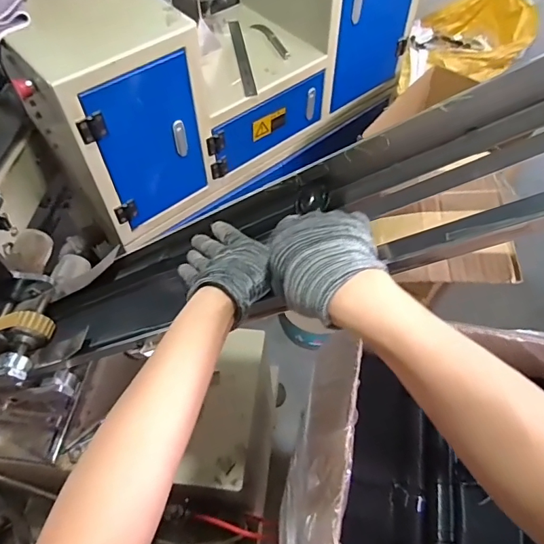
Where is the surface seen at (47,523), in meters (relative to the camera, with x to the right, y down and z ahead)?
(-0.143, 0.160, 0.290)

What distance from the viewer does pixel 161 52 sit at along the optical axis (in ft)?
2.733

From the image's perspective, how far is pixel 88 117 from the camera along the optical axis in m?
0.808

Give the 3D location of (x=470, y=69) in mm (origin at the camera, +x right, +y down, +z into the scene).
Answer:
(651, -662, 1485)

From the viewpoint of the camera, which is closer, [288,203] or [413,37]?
[288,203]

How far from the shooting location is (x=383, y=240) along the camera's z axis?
41.7 cm

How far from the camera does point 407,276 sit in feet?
1.253

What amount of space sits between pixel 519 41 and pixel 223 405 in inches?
57.56

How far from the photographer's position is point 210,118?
101.1 cm

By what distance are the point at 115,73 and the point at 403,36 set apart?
34.12 inches

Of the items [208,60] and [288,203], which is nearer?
[288,203]

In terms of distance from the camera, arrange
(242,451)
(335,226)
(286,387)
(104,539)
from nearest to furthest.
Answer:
(104,539) < (335,226) < (242,451) < (286,387)

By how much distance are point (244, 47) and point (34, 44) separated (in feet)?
1.701

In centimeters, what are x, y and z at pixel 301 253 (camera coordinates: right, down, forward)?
(2.1, -1.3, 33.3)

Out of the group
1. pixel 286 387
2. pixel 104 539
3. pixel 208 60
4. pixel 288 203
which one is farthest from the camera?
pixel 286 387

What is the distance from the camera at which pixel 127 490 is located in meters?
0.301

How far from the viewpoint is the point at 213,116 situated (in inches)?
40.08

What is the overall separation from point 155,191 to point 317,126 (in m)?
0.533

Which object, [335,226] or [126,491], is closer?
[126,491]

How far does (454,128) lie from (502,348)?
0.398m

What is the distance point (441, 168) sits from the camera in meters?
0.448

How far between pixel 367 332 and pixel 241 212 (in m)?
0.260

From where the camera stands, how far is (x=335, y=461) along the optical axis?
22.54 inches
